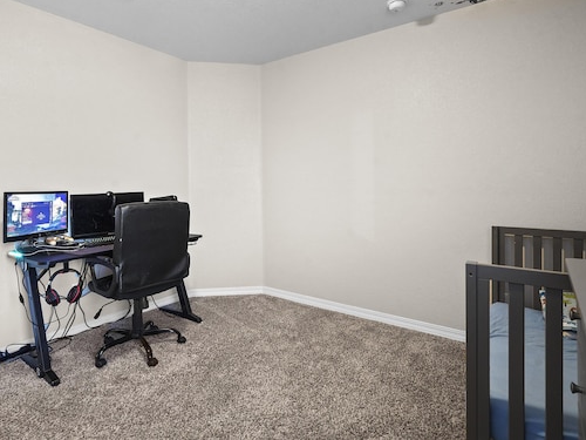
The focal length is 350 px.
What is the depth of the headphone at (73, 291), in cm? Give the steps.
Edges: (68, 267), (68, 303)
Real span parallel to the image plane ≈ 26.0 cm
Apparent span = 303 - 267 = 36 px
Depth = focal length × real span / apparent span = 350 × 26.0 / 36 = 252.8 cm
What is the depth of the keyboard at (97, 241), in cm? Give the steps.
Edges: (80, 243), (114, 239)
Real span parallel to the image plane ≈ 25.5 cm
Apparent span = √((114 - 80)² + (243 - 239)²) = 34 px
Depth = focal length × real span / apparent span = 350 × 25.5 / 34 = 262.5 cm
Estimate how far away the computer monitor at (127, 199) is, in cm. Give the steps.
Edges: (114, 200), (144, 194)
Real span parallel to the image plane ≈ 25.9 cm
Apparent span = √((144 - 114)² + (200 - 194)²) = 31 px
Depth = focal length × real span / apparent span = 350 × 25.9 / 31 = 292.4 cm
